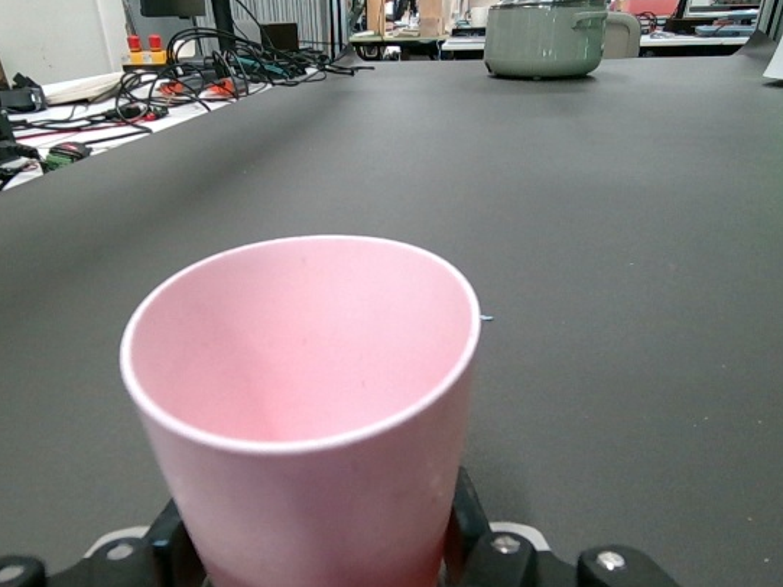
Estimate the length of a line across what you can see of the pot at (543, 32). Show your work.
Real size ≈ 22.5 cm
Edges: (489, 21), (603, 29)
Apparent size = √((603 − 489)² + (29 − 21)²) = 114 px
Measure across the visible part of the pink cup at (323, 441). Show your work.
Real size ≈ 5.6 cm
Edges: (150, 441), (463, 441)
Apparent size = 463 − 150 = 313 px
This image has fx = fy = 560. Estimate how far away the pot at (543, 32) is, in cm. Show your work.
Depth = focal length × real size ÷ apparent size = 560 × 22.5 ÷ 114 = 110.5 cm
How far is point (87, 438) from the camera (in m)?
0.20
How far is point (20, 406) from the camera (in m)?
0.22
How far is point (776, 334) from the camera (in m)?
0.25
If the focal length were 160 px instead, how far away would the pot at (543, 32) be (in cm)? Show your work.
Depth = focal length × real size ÷ apparent size = 160 × 22.5 ÷ 114 = 31.6 cm
